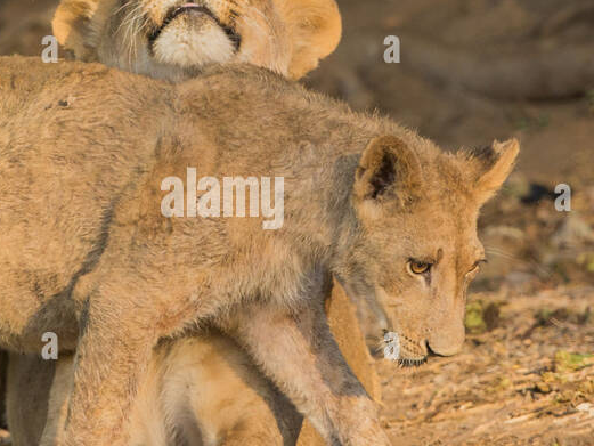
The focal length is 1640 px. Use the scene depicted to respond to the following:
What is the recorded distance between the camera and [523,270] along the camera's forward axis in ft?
34.9

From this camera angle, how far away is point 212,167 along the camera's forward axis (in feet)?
18.9

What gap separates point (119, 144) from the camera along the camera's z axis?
594cm

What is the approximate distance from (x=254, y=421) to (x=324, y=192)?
3.49ft

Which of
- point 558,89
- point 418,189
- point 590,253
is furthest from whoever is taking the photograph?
point 558,89

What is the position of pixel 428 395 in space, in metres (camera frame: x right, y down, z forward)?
(0.60, 0.78, 7.50)

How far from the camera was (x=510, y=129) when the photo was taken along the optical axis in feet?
42.5

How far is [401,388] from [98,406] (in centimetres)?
235

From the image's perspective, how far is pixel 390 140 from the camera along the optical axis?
5.33m

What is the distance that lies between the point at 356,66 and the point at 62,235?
27.0ft

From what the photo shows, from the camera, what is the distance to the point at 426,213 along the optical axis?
216 inches

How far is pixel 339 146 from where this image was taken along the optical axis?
5.75m

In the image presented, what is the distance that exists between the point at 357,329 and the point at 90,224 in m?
1.34

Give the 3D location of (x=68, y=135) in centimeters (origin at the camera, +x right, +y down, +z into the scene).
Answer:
(-84, -32, 604)

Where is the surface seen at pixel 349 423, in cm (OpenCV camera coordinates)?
(19, 75, 612)

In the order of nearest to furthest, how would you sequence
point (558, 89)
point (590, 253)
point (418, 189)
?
point (418, 189)
point (590, 253)
point (558, 89)

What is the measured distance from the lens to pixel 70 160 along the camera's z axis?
5985 millimetres

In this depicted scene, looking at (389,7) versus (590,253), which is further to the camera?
(389,7)

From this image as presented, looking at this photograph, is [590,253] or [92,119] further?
[590,253]

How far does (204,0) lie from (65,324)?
146cm

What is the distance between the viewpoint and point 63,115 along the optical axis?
19.9 ft

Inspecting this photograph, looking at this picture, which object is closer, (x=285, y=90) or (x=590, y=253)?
(x=285, y=90)

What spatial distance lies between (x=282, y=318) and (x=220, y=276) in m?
0.44
